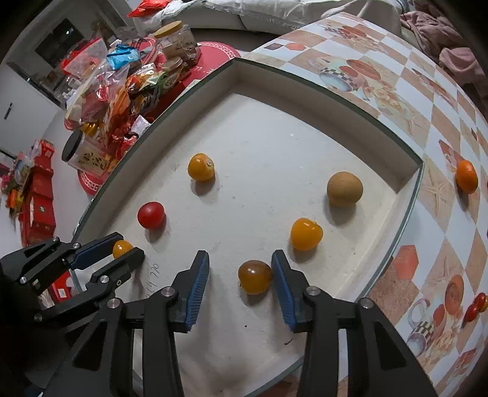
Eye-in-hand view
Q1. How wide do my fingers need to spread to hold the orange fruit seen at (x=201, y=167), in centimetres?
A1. Looks like 2.2 cm.

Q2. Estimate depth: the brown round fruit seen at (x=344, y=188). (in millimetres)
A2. 109 mm.

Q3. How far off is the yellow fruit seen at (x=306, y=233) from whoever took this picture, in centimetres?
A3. Depth: 11.1 cm.

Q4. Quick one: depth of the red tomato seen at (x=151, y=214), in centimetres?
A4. About 13.7 cm.

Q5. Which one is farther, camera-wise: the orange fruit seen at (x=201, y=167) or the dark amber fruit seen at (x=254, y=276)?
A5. The orange fruit, I'd say.

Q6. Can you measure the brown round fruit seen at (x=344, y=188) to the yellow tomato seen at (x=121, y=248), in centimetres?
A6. Roughly 17.9 cm in a straight line.

